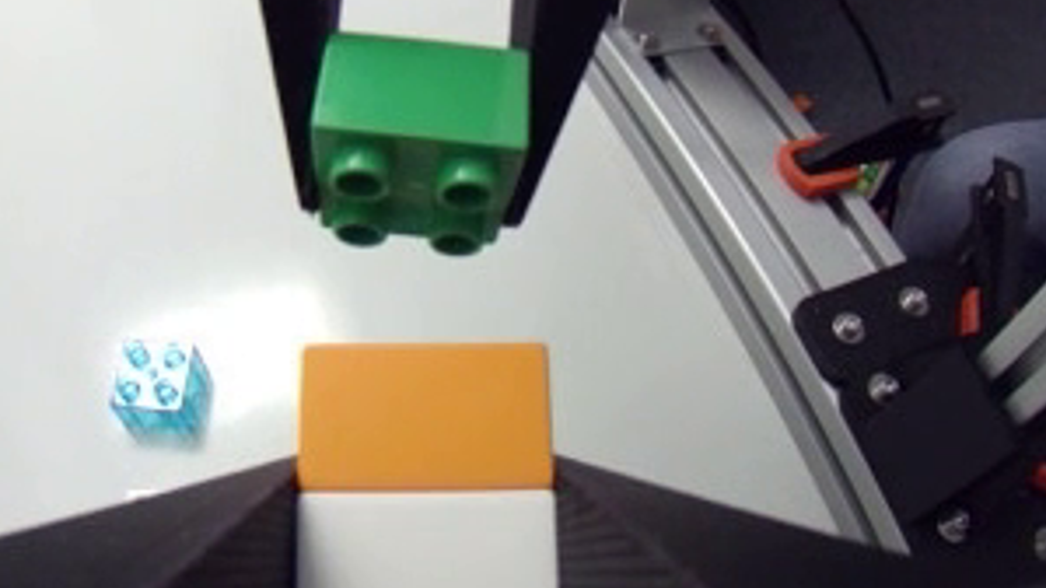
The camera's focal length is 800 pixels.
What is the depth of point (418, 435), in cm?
9.5
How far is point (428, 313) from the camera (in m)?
0.343
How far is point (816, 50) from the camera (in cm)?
154.7
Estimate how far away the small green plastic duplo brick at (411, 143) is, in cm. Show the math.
Actual size: about 3.0 cm
Edge pixels: (311, 132), (523, 156)
Apparent size = sqrt((523 - 311)^2 + (156 - 132)^2) = 213 px
Distance from the camera = focal length * actual size / apparent size = 800 * 3.0 / 213 = 11.3 cm
